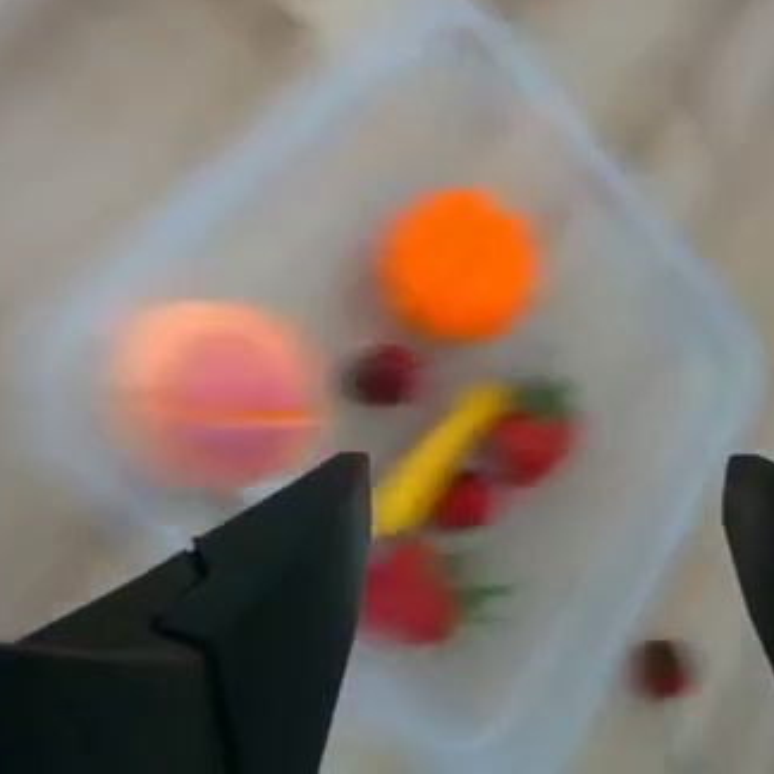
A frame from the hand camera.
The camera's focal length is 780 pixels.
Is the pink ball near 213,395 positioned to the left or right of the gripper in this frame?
Left.

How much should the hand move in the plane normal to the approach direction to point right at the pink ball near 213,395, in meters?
Left 0.077m; down 0.021m.

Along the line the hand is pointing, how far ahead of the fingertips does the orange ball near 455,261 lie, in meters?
0.141m.

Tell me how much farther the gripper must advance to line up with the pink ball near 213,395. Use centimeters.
8.0cm.

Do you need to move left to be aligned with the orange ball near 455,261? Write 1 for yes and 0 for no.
1

